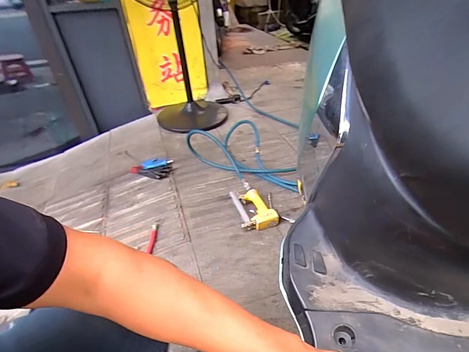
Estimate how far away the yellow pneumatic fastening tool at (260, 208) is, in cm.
108.1
